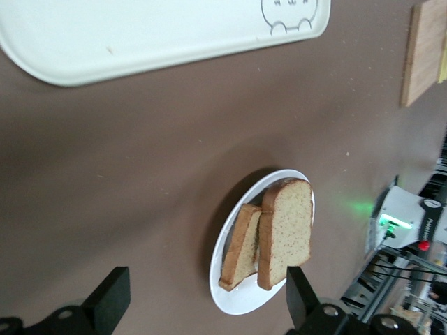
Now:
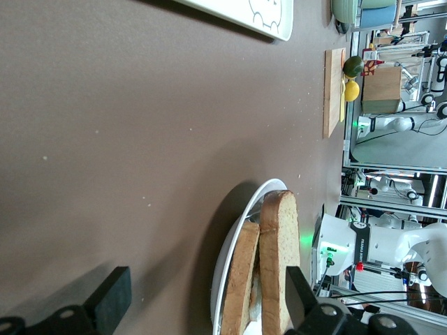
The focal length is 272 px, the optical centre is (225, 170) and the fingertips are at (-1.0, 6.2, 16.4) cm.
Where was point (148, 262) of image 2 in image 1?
[164, 230]
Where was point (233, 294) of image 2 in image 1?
[231, 253]
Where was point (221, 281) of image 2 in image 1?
[221, 243]
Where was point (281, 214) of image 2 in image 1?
[281, 200]
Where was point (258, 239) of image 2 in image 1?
[258, 217]
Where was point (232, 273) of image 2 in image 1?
[232, 238]
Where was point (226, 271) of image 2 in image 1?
[226, 236]
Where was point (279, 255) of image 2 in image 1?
[273, 231]
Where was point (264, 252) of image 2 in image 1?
[261, 228]
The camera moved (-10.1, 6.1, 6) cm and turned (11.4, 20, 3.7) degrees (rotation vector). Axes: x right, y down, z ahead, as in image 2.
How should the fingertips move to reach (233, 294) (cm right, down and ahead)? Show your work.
Match in image 1: (231, 253)
Lens distortion: small
Without the rotation = (231, 253) rotated by (-11.4, -20, -3.7) degrees = (137, 327)
Shift in x = 137 - 233 = -96 px
Pixels from centre = 137 - 225 = -88 px
Depth = (focal length · move right - pixels from centre · move ahead) / shift = (272 · (-10.1) - (-88) · 6) / (-96) = (-2747.2 - (-528)) / (-96) = -2219.2 / (-96) = 23.1 cm
Right of the camera ≈ 0.7 cm
Down from the camera ≈ 10.7 cm
Offset = (right, down, depth) - fingertips = (0.7, 10.7, 23.1) - (-1.0, 6.2, 16.4) = (1.7, 4.5, 6.7) cm
Would closing now pinch that exact spot? no
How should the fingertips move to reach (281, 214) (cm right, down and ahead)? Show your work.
Match in image 1: (281, 200)
Lens distortion: small
Without the rotation = (281, 200) rotated by (-11.4, -20, -3.7) degrees = (189, 256)
Shift in x = 189 - 281 = -92 px
Pixels from centre = 189 - 225 = -36 px
Depth = (focal length · move right - pixels from centre · move ahead) / shift = (272 · (-10.1) - (-36) · 6) / (-92) = (-2747.2 - (-216)) / (-92) = -2531.2 / (-92) = 27.5 cm
Right of the camera = (x - centre x) · depth / focal length = (281 - 225) · 27.5 / 272 = 5.7 cm
Down from the camera = (y - centre y) · depth / focal length = (214 - 170) · 27.5 / 272 = 4.4 cm
Offset = (right, down, depth) - fingertips = (5.7, 4.4, 27.5) - (-1.0, 6.2, 16.4) = (6.7, -1.8, 11.1) cm
Would closing now pinch that exact spot? no
